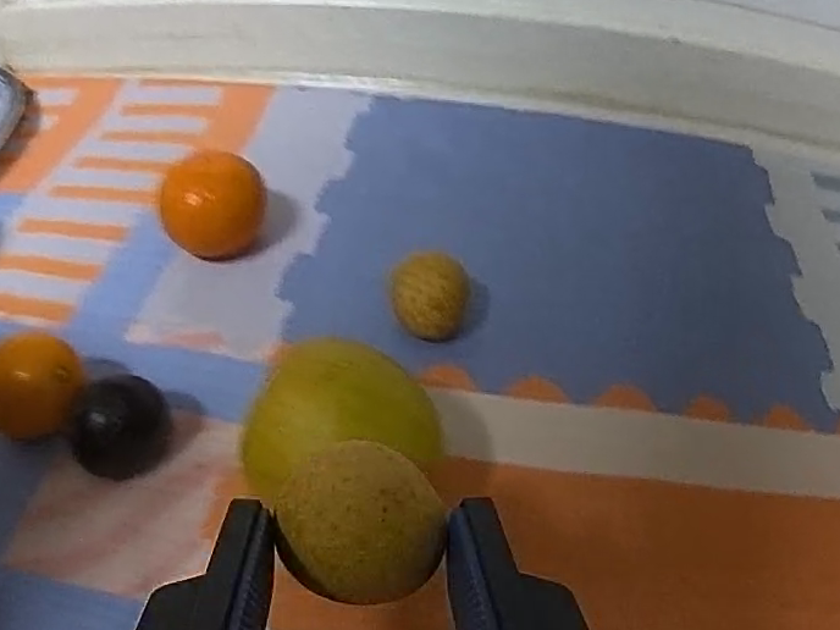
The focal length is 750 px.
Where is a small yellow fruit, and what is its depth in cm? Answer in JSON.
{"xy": [432, 285], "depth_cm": 22.8}
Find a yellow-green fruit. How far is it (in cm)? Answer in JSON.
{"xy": [358, 510], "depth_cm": 10.8}
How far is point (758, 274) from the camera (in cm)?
26.4
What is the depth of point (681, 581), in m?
0.172
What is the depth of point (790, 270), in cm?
26.5
